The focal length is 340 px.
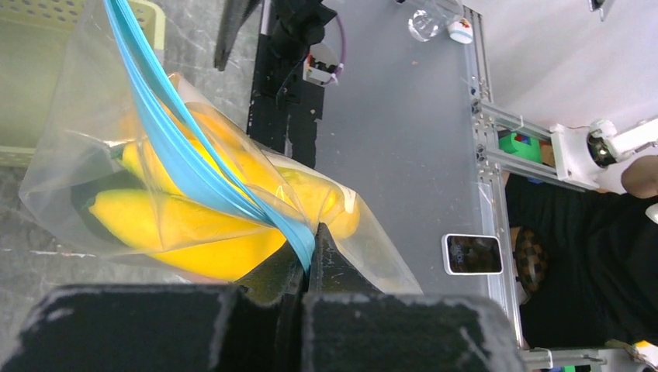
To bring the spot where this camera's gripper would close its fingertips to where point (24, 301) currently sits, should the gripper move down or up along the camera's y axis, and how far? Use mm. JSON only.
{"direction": "down", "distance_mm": 104}

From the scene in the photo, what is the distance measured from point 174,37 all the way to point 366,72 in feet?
1.136

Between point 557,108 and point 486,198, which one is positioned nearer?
point 486,198

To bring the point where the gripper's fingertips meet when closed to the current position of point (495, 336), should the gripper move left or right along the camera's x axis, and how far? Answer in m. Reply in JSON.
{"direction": "right", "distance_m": 0.022}

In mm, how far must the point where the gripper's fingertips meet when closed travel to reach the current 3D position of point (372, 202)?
444

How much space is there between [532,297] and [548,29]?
0.895 metres

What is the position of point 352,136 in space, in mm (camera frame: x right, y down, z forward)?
(44, -92, 603)

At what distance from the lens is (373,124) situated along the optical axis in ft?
2.076

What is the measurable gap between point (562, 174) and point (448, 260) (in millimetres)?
448

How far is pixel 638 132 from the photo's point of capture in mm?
762

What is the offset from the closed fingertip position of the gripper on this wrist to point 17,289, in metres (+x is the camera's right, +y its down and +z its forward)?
(-0.326, 0.091, 0.205)

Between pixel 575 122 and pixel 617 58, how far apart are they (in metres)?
0.499

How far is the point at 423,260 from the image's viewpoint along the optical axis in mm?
603

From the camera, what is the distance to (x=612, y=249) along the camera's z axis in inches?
33.24

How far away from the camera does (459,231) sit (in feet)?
2.174

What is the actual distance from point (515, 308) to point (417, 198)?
1.031 ft

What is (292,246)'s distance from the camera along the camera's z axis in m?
0.107

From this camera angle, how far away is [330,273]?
0.086 metres

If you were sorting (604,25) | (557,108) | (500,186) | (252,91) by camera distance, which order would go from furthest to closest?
(557,108) → (604,25) → (500,186) → (252,91)

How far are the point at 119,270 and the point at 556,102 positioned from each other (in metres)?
1.839

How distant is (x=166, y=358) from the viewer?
0.098ft

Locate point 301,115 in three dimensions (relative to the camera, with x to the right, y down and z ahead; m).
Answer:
(-0.045, -0.123, 0.564)

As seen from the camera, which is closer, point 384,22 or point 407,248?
point 407,248

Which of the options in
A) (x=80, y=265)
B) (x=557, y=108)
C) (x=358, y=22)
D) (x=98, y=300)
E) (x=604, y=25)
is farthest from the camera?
(x=557, y=108)

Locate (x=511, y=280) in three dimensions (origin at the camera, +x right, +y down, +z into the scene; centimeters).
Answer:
(38.1, 19.1, 68.9)

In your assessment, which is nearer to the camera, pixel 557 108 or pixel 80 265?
pixel 80 265

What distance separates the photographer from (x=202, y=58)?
51.6 centimetres
